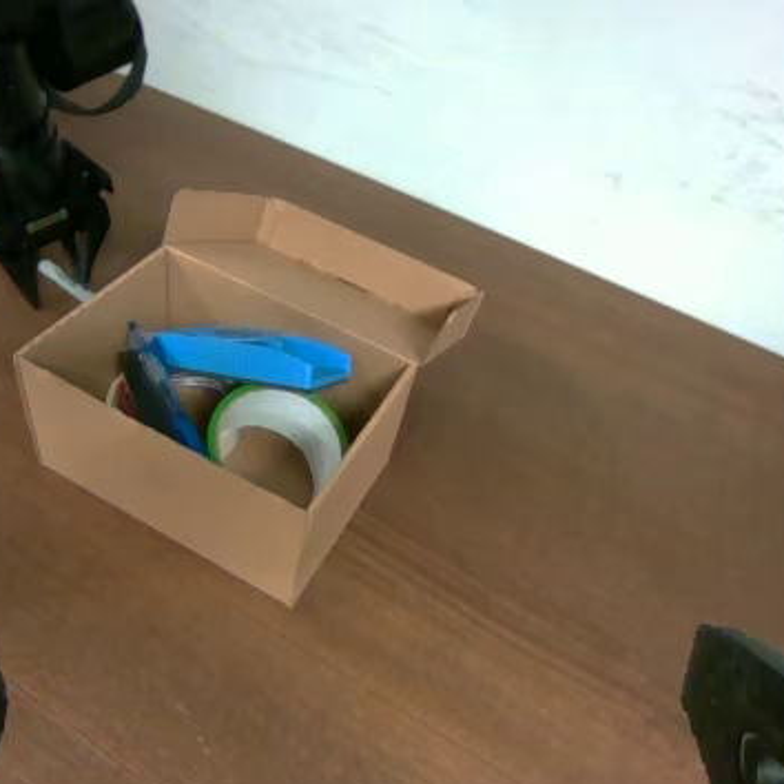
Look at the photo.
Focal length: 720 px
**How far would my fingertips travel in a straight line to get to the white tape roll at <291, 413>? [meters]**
0.368 meters

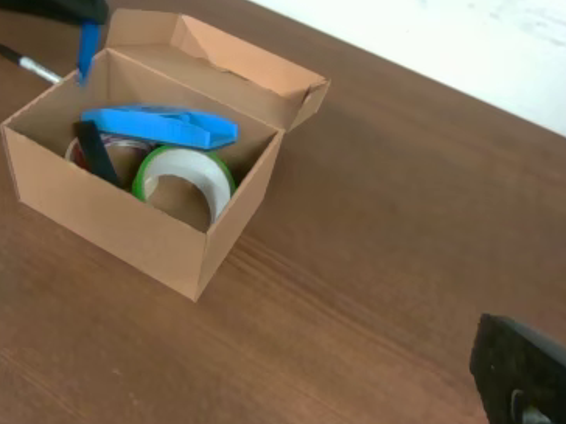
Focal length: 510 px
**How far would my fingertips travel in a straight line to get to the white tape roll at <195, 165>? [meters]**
0.367 meters

